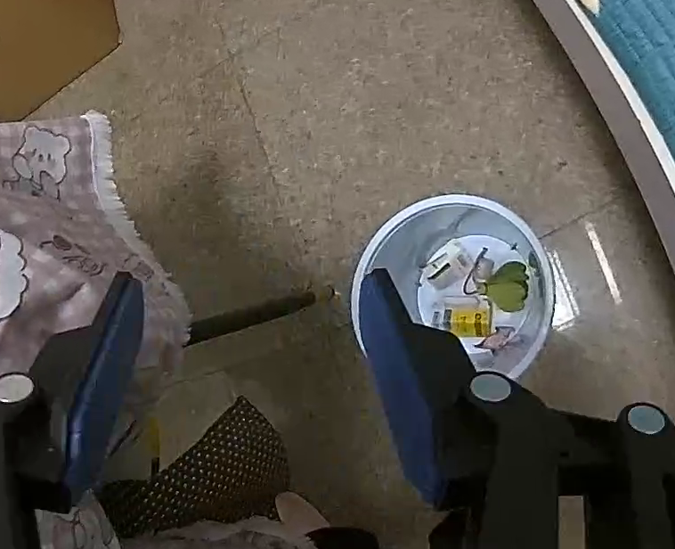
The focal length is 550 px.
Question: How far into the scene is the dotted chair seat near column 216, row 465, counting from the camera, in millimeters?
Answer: approx. 668mm

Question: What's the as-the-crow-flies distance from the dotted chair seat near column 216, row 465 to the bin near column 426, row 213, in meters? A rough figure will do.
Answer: approx. 0.41m

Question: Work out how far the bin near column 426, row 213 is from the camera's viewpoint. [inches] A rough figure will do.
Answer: approx. 26in

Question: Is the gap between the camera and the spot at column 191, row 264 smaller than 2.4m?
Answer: yes

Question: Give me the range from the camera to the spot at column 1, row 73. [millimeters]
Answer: approx. 1083mm

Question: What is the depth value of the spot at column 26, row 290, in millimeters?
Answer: approx. 324mm

